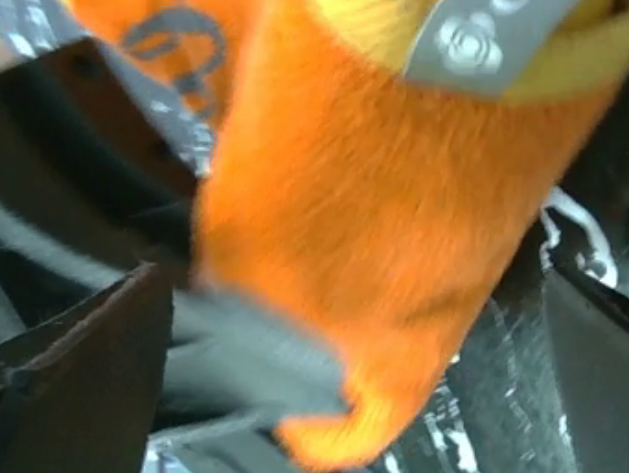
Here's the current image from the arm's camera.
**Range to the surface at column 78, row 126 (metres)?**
0.194

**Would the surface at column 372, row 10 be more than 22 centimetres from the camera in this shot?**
No

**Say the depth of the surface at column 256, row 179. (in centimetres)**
13.0

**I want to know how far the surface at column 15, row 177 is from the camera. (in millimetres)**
178

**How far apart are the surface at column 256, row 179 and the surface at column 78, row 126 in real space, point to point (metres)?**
0.085

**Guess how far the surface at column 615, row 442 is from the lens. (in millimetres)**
106

